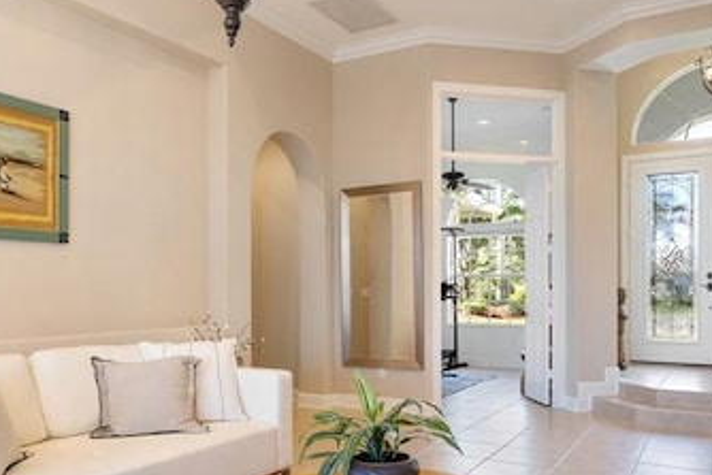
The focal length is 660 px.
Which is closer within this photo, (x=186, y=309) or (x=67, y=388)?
(x=67, y=388)

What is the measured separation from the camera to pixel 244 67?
5.16 metres

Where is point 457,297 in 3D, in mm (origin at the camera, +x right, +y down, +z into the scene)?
(1464, 900, 9705)

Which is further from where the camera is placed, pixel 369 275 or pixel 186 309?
pixel 369 275

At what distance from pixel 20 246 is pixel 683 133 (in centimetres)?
706

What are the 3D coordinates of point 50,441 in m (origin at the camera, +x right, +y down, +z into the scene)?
(-1.45, 0.97, 2.96)

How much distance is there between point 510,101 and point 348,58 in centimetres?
158

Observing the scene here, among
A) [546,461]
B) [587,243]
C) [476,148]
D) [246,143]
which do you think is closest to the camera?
[546,461]

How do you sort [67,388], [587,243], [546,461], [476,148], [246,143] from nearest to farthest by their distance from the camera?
[67,388]
[546,461]
[246,143]
[587,243]
[476,148]

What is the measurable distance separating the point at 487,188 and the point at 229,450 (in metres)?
7.95

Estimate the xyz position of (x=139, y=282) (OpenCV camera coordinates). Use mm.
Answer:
(-1440, 303, 4258)

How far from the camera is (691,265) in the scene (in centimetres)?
767

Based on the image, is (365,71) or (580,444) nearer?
(580,444)

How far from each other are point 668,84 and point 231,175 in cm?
537

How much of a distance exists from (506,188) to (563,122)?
399cm

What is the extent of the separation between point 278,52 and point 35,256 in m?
2.87

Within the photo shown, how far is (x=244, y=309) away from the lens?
5.00 metres

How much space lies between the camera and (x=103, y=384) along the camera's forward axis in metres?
3.19

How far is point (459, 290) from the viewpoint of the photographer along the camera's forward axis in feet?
33.2

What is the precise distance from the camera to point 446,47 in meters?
6.13

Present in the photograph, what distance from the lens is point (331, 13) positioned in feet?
18.4

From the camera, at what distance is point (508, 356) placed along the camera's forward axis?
9.43 meters

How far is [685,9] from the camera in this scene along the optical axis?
547 centimetres
